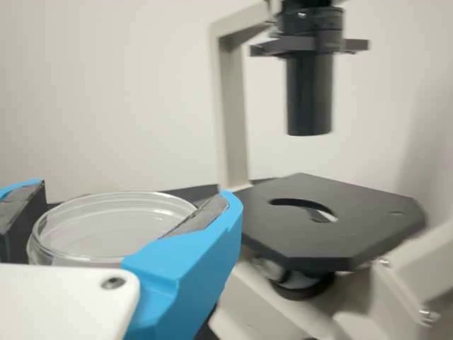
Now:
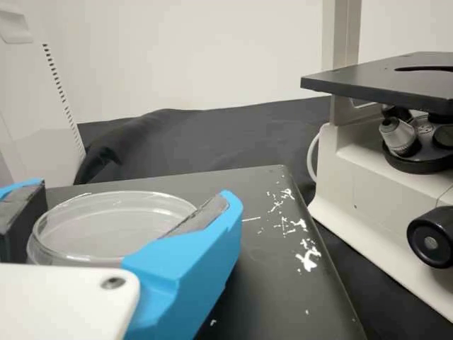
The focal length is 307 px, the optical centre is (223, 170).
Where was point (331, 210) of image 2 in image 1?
[231, 326]
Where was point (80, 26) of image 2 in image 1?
out of view
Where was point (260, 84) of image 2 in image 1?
[185, 173]
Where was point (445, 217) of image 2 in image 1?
out of view
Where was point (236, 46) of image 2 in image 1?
[160, 140]
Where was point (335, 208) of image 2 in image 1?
[235, 324]
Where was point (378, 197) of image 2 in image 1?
[264, 320]
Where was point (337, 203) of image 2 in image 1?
[235, 319]
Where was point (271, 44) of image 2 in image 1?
[193, 139]
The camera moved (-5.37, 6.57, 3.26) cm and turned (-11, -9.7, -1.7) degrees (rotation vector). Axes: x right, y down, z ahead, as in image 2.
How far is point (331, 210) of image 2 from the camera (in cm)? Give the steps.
In image 1: (231, 326)
Lens distortion: small
With the camera's turn undone = (231, 326) rotated by (11, 9.7, 1.7) degrees = (278, 260)
Parallax in x = 278 - 331 = -53 px
Pixels from centre = 278 - 223 = 55 px
Depth = (focal length * move right - pixels from centre * move ahead) / parallax = (307 * (-5.37) - 55 * 3.26) / (-53) = (-1648.59 - 179.3) / (-53) = -1827.89 / (-53) = 34.5 cm
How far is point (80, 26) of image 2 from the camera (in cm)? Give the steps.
In image 1: out of view, so can't triangulate
Estimated depth ≈ 74.5 cm
